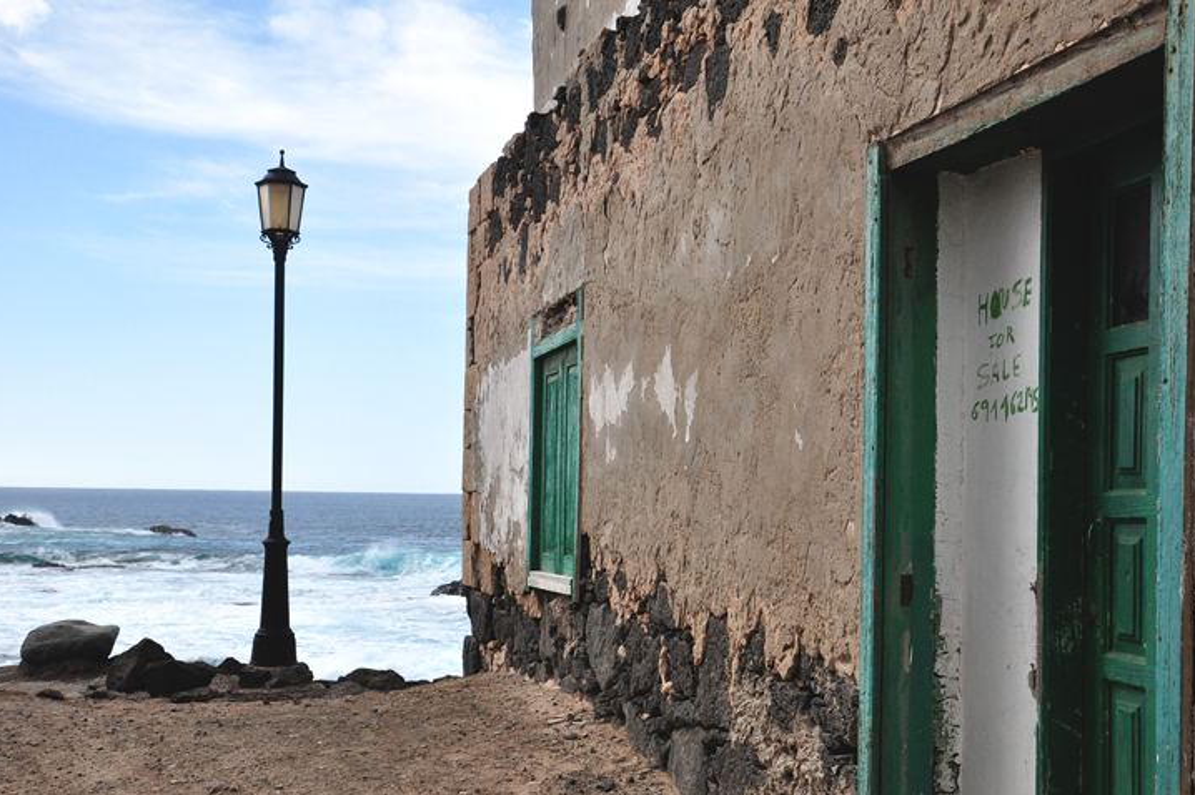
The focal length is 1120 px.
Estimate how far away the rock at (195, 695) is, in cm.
705.1
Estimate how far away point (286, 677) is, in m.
7.895
